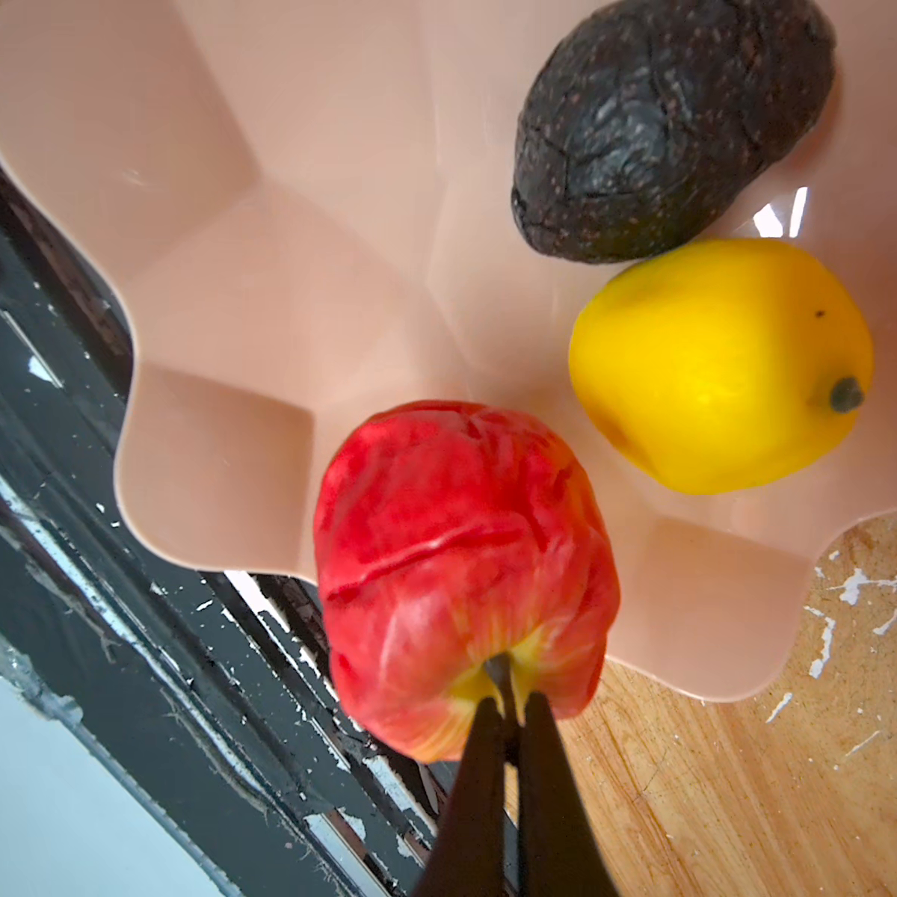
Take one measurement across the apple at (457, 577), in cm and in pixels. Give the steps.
Physical size: about 5.8 cm
Edge pixels: (321, 597), (611, 555)
Size in pixels = sqrt((611 - 321)^2 + (597 - 555)^2) = 293 px
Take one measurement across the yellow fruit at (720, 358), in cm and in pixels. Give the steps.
Physical size: about 5.6 cm
Edge pixels: (674, 251), (773, 479)
Size in pixels = sqrt((773 - 674)^2 + (479 - 251)^2) = 249 px
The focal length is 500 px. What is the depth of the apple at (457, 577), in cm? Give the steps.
Distance = focal length * physical size / size in pixels = 500 * 5.8 / 293 = 9.9 cm
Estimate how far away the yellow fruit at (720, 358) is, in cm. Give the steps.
Distance = focal length * physical size / size in pixels = 500 * 5.6 / 249 = 11.2 cm
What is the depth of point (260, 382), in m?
0.158
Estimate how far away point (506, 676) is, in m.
0.096
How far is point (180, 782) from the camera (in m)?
0.256
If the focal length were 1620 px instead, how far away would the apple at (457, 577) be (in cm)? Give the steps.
Distance = focal length * physical size / size in pixels = 1620 * 5.8 / 293 = 32.1 cm
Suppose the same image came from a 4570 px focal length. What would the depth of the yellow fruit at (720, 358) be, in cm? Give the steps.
Distance = focal length * physical size / size in pixels = 4570 * 5.6 / 249 = 102.8 cm
